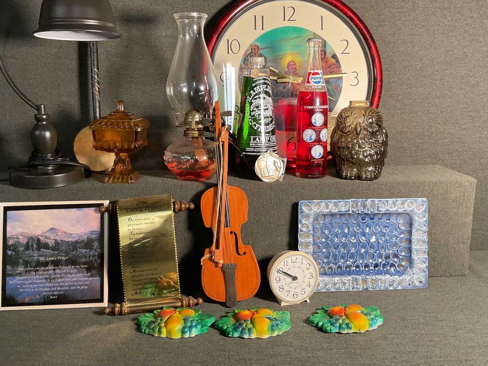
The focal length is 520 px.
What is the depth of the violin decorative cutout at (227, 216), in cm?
100.8
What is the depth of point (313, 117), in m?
1.060
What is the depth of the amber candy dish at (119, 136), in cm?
107.2
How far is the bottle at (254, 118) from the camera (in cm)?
111.4
